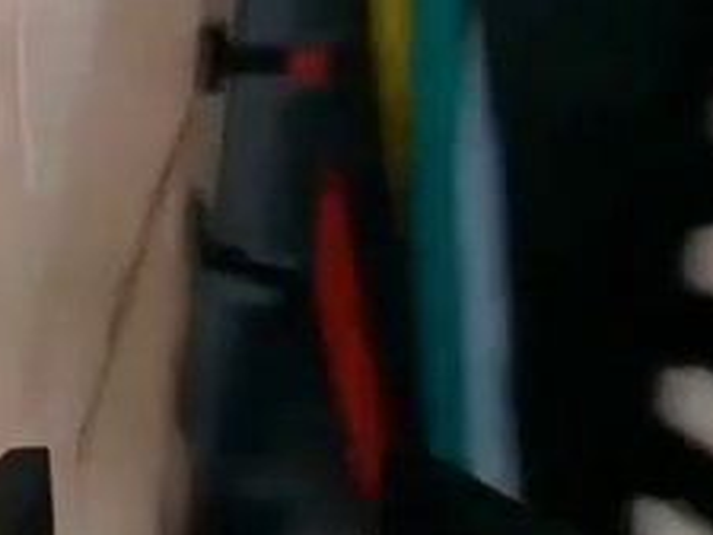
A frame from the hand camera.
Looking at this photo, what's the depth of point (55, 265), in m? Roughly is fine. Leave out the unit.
0.11
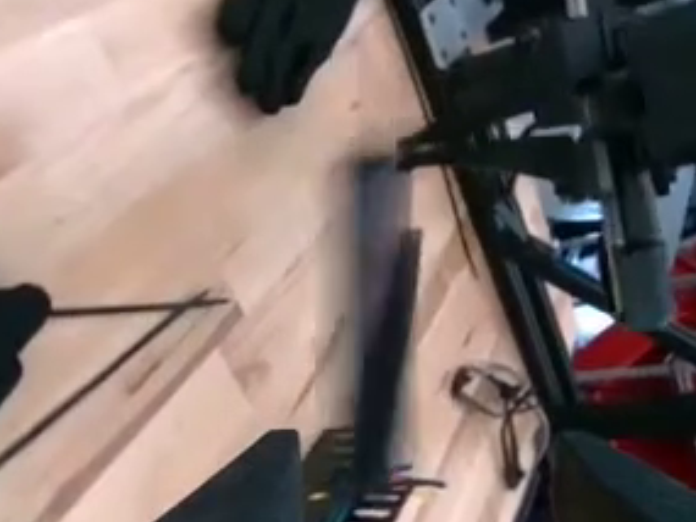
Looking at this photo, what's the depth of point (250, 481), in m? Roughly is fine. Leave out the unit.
0.08
